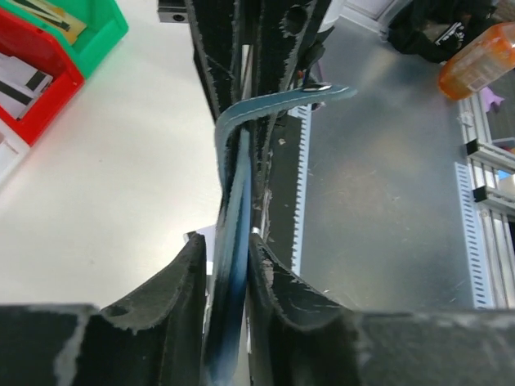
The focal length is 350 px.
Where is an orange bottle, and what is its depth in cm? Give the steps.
Pixel: (495, 52)
Opposite edges: (481, 34), (509, 70)
Size in the image = sqrt((509 - 481)**2 + (70 - 34)**2) = 46 px
Actual size ~ 9.0 cm
Distance from the camera = focal length * actual size / size in the image = 350 * 9.0 / 46 = 68.5 cm
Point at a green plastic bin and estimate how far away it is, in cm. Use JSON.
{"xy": [108, 18], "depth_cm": 51.0}
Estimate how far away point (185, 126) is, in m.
0.531
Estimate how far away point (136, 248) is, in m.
0.441
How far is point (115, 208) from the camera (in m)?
0.450
